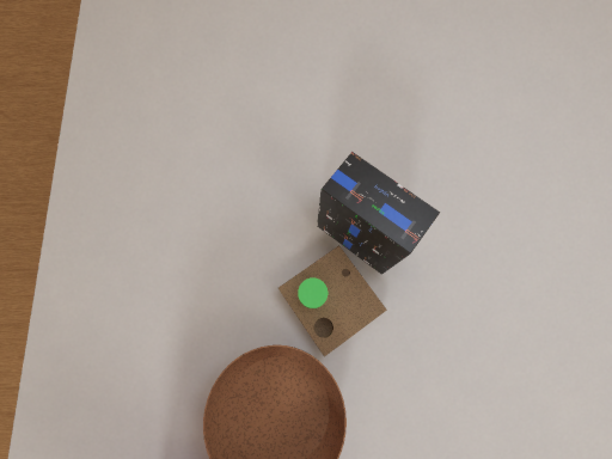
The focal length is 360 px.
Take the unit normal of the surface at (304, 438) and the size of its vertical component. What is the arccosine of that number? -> about 0°
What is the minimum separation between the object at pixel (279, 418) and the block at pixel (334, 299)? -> about 1.0 centimetres
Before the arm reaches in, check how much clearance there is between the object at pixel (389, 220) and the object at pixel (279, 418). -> about 12.0 centimetres
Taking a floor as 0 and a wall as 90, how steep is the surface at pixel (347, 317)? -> about 0°
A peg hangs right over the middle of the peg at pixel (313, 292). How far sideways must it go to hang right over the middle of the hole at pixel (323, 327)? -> about 3.8 centimetres
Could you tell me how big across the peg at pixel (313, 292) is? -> about 3.3 centimetres
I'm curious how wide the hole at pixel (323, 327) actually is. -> about 2.1 centimetres
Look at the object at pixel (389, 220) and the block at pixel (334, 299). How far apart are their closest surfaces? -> about 0.7 centimetres
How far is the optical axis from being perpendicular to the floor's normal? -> about 75°
